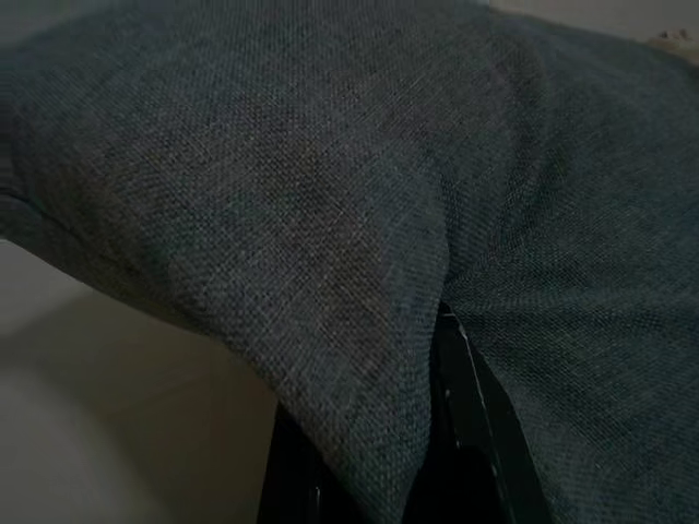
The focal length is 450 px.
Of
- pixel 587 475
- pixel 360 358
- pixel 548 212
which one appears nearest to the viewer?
pixel 360 358

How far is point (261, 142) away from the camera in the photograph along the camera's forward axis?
77 millimetres

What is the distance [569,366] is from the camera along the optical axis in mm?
95

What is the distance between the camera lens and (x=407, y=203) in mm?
80

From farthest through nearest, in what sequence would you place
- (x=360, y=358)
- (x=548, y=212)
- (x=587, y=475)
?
(x=548, y=212) → (x=587, y=475) → (x=360, y=358)

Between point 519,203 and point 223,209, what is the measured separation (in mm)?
71

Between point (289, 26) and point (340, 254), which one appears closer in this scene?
point (340, 254)

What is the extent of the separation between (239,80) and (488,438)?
7.6cm

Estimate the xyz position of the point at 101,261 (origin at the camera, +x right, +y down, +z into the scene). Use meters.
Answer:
(-0.050, 0.000, 0.087)

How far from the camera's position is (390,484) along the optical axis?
61mm

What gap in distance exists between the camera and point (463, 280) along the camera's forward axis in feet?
0.336

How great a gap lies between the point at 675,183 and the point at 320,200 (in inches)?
4.08

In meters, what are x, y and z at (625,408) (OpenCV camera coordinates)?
(0.057, 0.031, 0.092)

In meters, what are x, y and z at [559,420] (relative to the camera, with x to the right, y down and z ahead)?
(0.042, 0.032, 0.089)

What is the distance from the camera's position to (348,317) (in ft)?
0.214

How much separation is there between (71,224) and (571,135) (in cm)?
11.8

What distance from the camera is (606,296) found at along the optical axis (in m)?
0.103

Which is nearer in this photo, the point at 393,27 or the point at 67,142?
the point at 67,142

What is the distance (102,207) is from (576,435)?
0.324ft

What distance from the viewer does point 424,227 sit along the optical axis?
8.1 centimetres

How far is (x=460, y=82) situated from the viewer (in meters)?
0.104

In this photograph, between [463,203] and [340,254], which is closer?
[340,254]

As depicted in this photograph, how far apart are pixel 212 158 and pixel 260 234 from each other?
0.016 m
